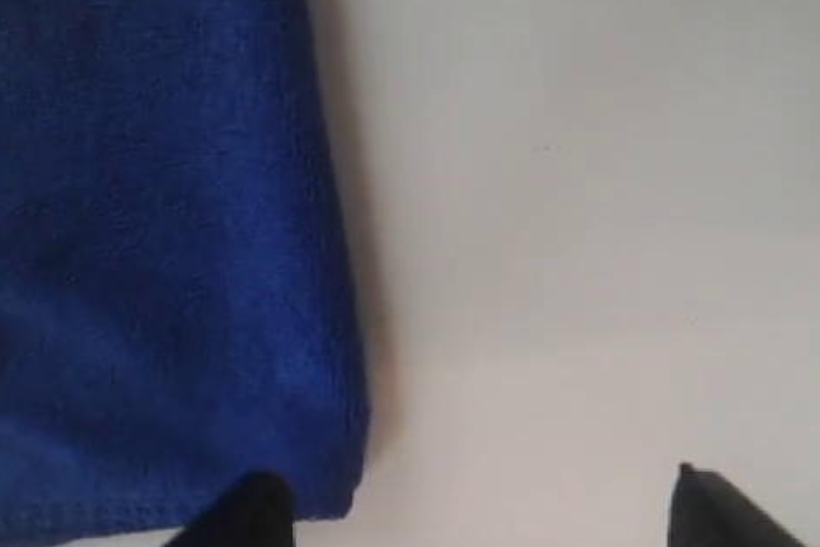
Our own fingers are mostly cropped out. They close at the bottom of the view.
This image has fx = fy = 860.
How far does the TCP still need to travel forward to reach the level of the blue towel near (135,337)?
71 mm more.
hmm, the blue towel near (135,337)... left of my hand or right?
Confirmed: left.
